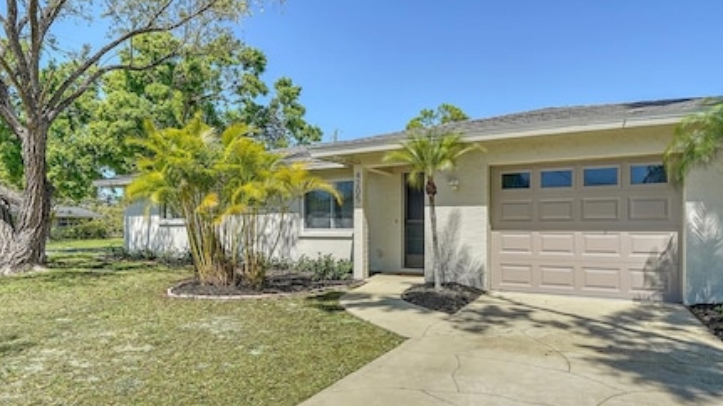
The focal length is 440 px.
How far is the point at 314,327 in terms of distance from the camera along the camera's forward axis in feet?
19.9

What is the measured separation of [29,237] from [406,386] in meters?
12.4

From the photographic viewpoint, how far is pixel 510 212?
8431 mm

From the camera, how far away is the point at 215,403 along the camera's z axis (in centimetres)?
366

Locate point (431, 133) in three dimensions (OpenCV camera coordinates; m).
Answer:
(1.34, -1.29, 8.27)

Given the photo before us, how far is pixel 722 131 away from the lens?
555 cm

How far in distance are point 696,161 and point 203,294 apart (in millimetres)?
8591

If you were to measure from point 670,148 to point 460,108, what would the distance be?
2407 centimetres

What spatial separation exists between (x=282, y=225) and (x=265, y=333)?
6704mm

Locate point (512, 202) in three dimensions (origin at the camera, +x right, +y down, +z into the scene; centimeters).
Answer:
(296, -1, 843)

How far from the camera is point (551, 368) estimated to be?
4144mm

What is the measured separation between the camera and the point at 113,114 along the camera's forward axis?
66.8 ft

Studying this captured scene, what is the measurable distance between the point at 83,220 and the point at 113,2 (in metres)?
35.3

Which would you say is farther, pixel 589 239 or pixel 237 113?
pixel 237 113

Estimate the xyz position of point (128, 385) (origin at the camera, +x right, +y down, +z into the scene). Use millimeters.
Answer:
(-2087, 1655, 4137)

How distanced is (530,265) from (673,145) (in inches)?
123

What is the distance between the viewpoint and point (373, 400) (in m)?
3.56

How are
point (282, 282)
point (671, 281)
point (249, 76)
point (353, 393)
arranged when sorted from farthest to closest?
point (249, 76)
point (282, 282)
point (671, 281)
point (353, 393)

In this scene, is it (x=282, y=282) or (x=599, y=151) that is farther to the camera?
(x=282, y=282)

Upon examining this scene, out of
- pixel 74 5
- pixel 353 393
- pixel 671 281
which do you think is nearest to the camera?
pixel 353 393

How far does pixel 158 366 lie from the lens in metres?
4.64

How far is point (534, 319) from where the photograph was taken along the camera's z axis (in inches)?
243

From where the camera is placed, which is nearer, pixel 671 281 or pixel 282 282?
pixel 671 281
